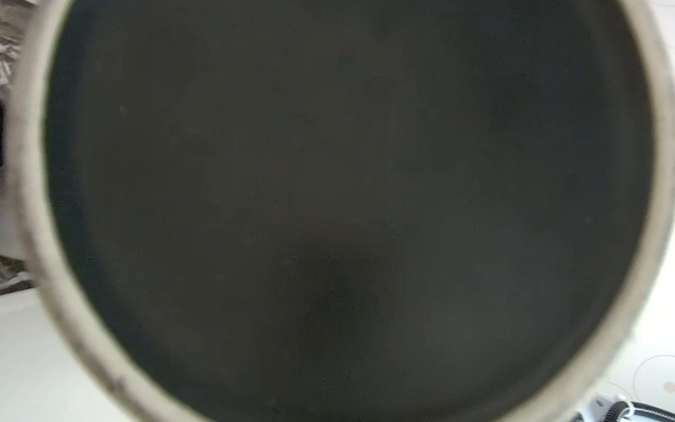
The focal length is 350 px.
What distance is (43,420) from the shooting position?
271 mm

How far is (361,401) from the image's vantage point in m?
0.06

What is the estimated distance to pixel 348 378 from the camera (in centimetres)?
5.7

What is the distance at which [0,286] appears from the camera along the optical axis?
292 millimetres

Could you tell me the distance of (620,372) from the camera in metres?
0.58

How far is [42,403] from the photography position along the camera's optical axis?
0.27m

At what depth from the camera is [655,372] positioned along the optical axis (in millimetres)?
563

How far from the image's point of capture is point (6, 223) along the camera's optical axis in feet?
1.04

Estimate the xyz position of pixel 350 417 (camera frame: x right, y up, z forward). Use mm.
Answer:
(2, -30, 55)

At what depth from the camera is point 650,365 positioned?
1.858 ft
